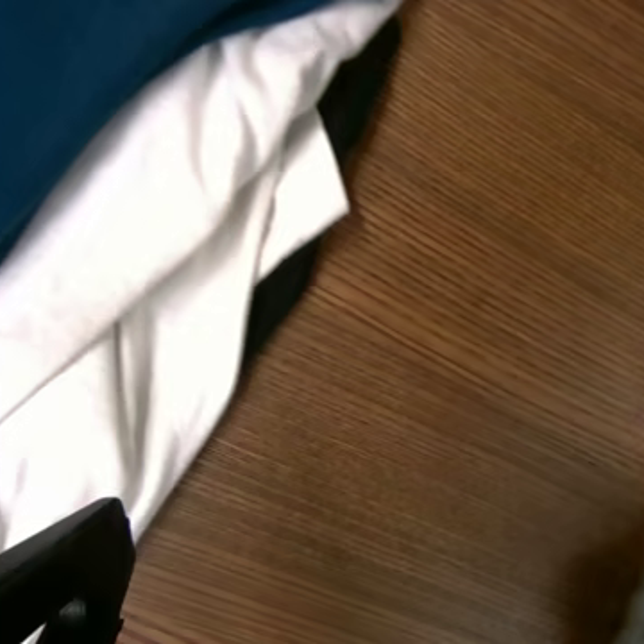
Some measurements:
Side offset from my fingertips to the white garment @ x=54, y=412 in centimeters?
9.5 cm to the left.
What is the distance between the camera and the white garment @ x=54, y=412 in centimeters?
15.8 cm.
